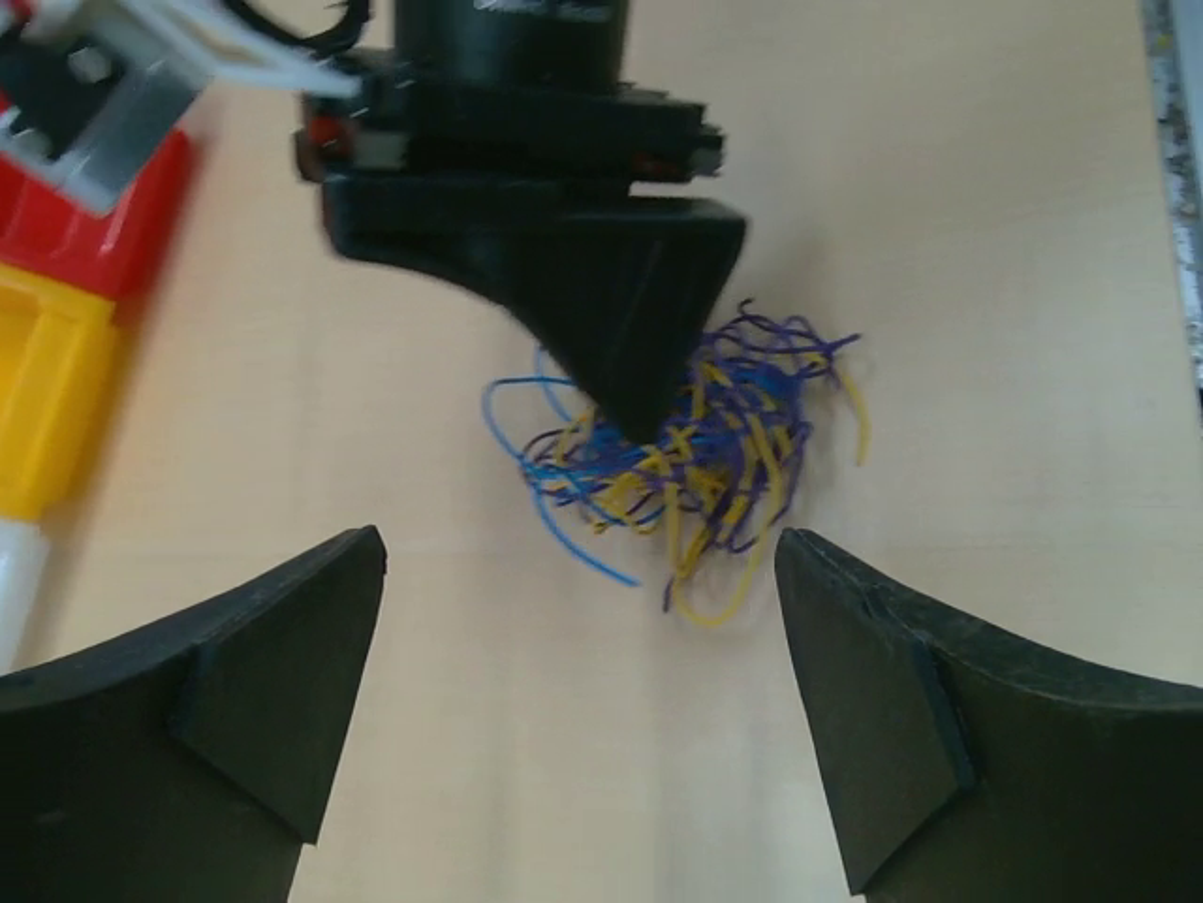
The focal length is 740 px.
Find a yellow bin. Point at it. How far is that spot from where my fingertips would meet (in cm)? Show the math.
Where the fingertips would meet: at (577, 542), depth ≈ 14.9 cm
Yellow bin: at (57, 328), depth ≈ 36.6 cm
Forward = object depth − fingertip depth = 36.6 − 14.9 = 21.7 cm
Right of the fingertips ≈ -27.0 cm
Down from the fingertips ≈ -8.3 cm
Distance = √(forward² + right² + down²) = √(21.7² + (-27.0)² + (-8.3)²) = 35.6 cm
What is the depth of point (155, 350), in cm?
39.6
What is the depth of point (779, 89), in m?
0.287
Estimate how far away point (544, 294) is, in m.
0.169
